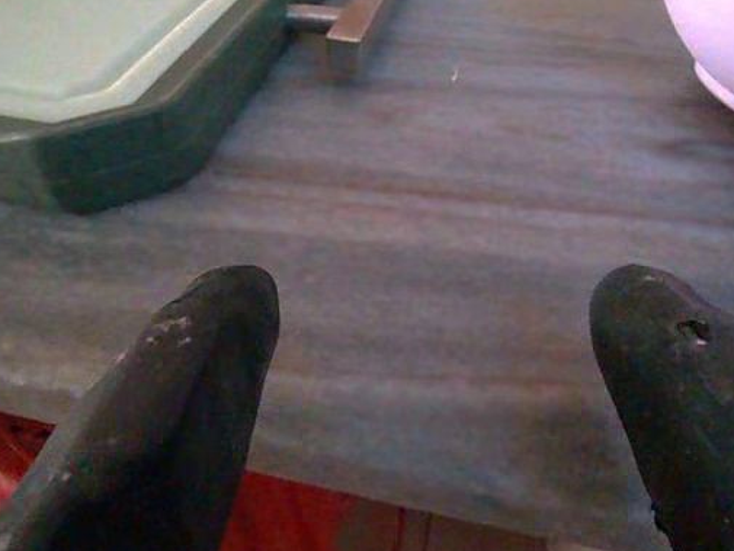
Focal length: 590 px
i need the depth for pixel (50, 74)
16.2 centimeters

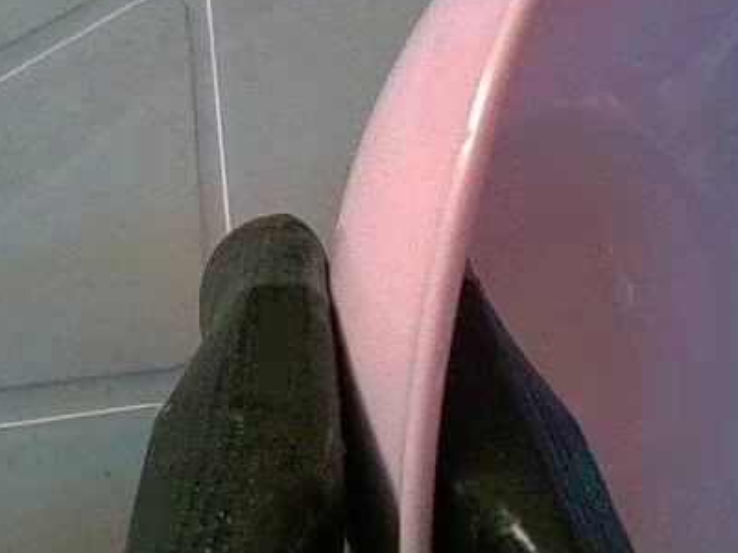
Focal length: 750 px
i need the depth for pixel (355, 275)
7.5 centimeters

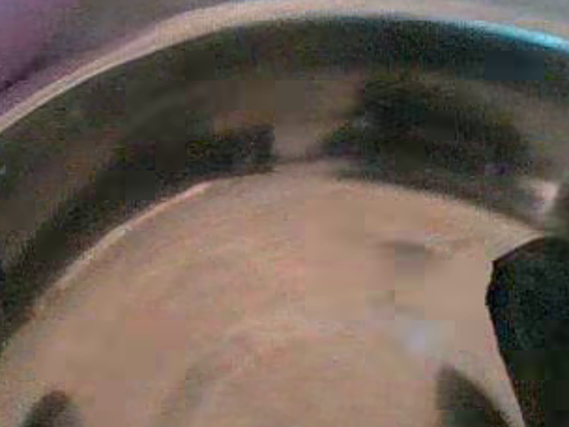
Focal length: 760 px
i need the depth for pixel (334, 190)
13.8 centimeters

